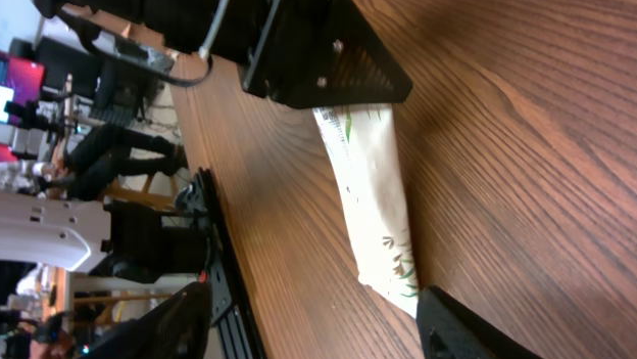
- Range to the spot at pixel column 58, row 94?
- 2328 mm.
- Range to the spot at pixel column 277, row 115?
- 455 mm.
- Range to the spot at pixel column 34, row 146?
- 2134 mm.
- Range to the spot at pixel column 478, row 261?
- 238 mm.
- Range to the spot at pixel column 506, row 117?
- 243 mm.
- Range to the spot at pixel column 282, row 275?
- 386 mm.
